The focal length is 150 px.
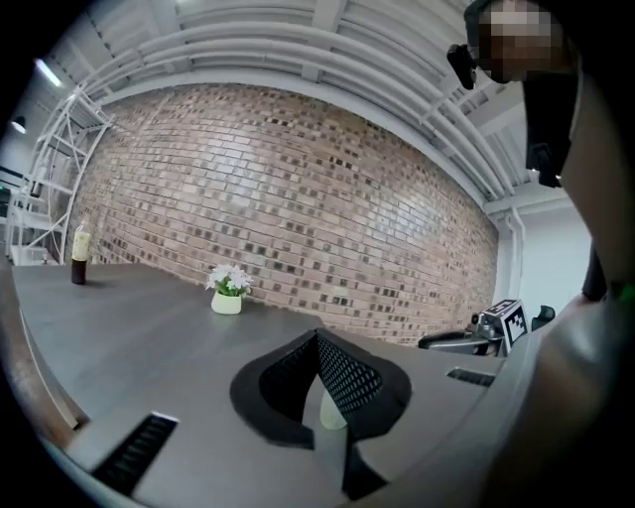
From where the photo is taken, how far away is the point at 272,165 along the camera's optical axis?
85.3cm

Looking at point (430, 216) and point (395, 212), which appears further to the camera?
point (430, 216)

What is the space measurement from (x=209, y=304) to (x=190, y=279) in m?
0.312

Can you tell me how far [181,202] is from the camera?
0.720 m

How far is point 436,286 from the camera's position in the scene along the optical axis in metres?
1.135

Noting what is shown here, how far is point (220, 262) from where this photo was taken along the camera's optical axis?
0.773 m

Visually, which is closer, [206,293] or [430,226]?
[206,293]

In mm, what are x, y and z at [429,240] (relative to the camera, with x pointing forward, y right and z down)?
(1123, 973, -98)

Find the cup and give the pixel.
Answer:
(332, 415)

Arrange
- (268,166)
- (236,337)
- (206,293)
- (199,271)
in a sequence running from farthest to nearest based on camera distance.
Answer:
1. (268,166)
2. (199,271)
3. (206,293)
4. (236,337)

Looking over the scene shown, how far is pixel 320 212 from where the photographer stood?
91.1 cm

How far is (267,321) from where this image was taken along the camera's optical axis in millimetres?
613

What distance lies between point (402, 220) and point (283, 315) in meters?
1.062

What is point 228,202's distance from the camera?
791mm

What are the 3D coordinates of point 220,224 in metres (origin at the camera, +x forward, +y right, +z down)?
(0.779, -0.560, -0.159)

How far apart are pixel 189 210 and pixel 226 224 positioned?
0.277m

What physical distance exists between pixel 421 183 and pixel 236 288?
160.6cm

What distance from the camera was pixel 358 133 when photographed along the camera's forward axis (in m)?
1.008
